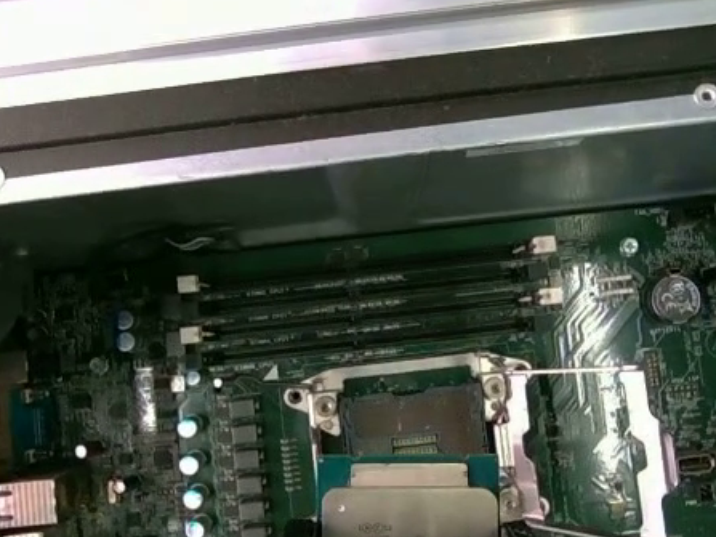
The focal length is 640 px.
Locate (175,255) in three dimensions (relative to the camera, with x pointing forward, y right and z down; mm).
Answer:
(270, -77, -5)

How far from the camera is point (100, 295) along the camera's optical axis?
27.2cm

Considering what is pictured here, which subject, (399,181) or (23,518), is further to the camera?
(23,518)

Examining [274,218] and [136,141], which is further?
[274,218]

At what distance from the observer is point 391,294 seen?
0.265 metres

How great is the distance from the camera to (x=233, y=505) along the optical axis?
258mm

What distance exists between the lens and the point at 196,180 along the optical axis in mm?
121

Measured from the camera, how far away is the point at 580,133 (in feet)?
0.393

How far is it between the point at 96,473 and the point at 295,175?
192mm

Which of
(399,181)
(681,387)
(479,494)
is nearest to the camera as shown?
(479,494)

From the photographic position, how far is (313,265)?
0.269 metres

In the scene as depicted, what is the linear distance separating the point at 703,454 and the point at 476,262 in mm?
117

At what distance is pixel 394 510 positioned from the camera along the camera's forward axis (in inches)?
5.93

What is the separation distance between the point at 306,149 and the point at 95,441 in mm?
198

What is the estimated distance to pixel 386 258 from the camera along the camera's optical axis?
267mm

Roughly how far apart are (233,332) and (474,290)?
0.102 metres

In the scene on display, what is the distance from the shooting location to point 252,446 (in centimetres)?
25.9

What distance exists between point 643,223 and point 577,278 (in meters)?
0.037

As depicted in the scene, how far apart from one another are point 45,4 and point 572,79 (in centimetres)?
28.7

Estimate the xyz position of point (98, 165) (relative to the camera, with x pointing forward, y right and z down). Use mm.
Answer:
(121, -49, -19)

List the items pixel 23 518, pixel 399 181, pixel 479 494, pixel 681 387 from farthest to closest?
pixel 681 387, pixel 23 518, pixel 399 181, pixel 479 494

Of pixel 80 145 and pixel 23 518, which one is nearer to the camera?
pixel 80 145

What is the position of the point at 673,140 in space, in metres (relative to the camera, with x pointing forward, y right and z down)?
(0.176, 0.088, -0.036)
